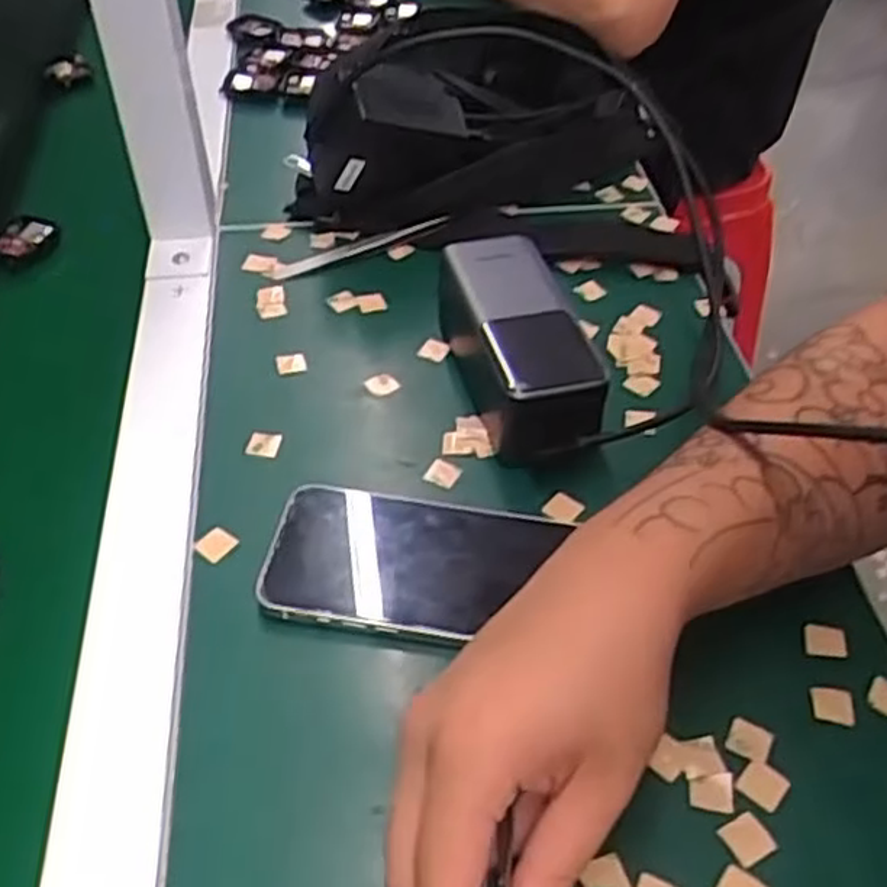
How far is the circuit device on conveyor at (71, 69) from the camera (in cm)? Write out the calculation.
Opposite edges: (47, 79), (88, 63)
Real size ≈ 3.7 cm
Size in the image = √((88 − 47)² + (79 − 63)²) = 44 px
Focal length ≈ 940 px
Depth = focal length × real size ÷ size in the image = 940 × 3.7 ÷ 44 = 79.0 cm
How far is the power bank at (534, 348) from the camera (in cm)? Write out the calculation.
Opposite edges: (473, 240), (564, 447)
Real size ≈ 12.0 cm
Size in the image = √((564 − 473)² + (447 − 240)²) = 226 px
Depth = focal length × real size ÷ size in the image = 940 × 12.0 ÷ 226 = 49.9 cm
